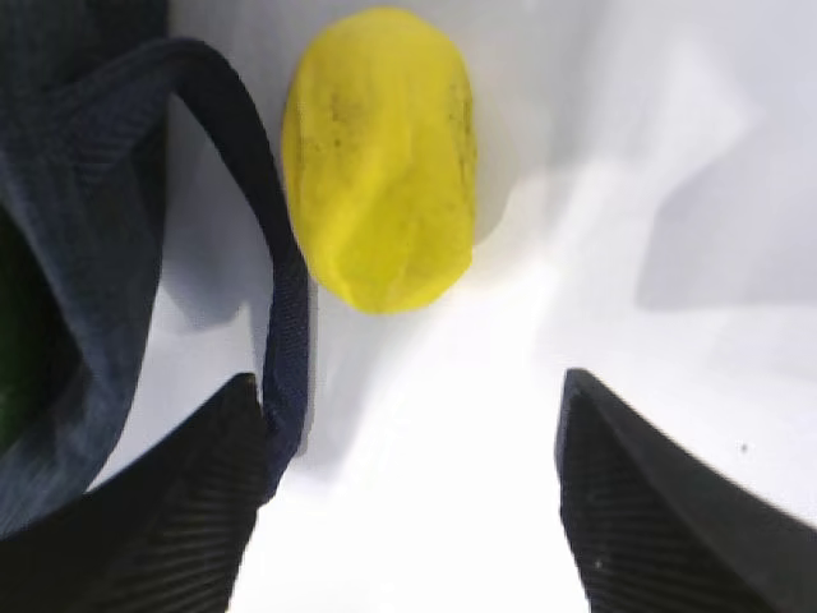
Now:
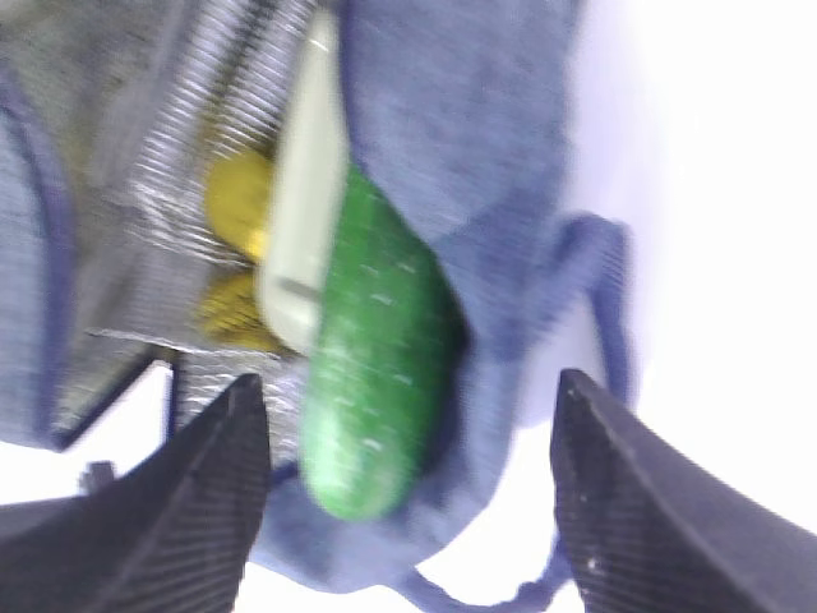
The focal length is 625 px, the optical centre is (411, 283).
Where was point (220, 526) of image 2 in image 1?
on the gripper
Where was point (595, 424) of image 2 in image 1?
on the gripper
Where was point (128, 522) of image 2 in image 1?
on the gripper
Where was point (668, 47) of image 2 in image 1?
out of view
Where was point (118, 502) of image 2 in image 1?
on the gripper
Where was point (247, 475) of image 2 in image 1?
on the gripper
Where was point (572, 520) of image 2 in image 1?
on the gripper
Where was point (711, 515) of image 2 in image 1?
on the gripper
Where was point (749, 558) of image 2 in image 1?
on the gripper
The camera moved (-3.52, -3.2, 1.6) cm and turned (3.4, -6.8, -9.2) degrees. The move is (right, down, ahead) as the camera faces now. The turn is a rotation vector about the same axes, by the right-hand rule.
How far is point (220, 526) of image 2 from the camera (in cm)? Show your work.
Same point in image 1: it moves with the camera, so can't triangulate
Depth: about 9.5 cm
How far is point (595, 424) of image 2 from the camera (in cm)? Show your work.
Same point in image 1: it moves with the camera, so can't triangulate
Depth: about 9.7 cm
